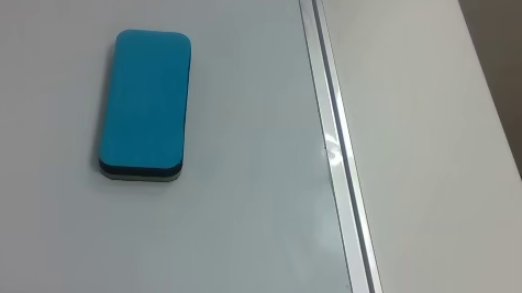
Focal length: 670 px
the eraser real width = 0.054 m
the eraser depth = 0.440 m
